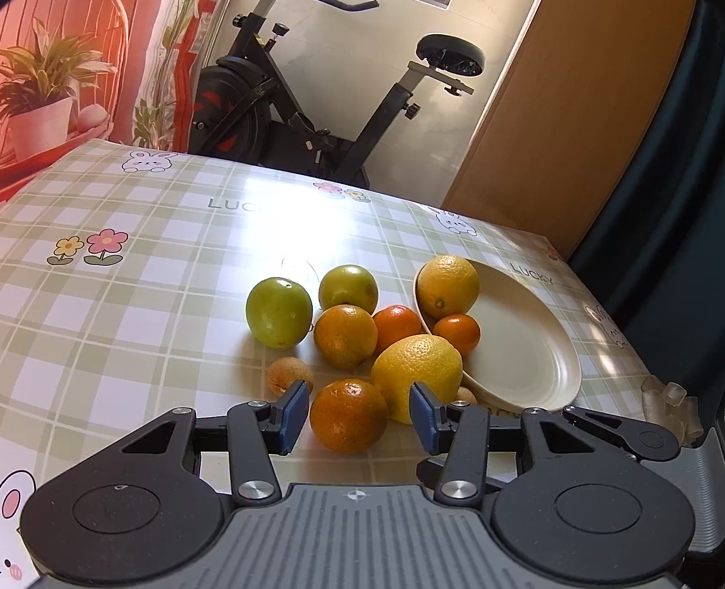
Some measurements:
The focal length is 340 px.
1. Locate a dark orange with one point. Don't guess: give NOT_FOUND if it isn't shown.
column 348, row 420
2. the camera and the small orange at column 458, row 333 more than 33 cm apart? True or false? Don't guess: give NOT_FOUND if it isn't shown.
false
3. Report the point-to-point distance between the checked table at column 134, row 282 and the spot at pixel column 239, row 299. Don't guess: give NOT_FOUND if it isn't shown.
8.7 cm
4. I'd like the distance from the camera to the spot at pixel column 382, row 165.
137.5 cm
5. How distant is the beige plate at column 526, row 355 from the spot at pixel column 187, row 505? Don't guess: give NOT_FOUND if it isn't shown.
32.8 cm
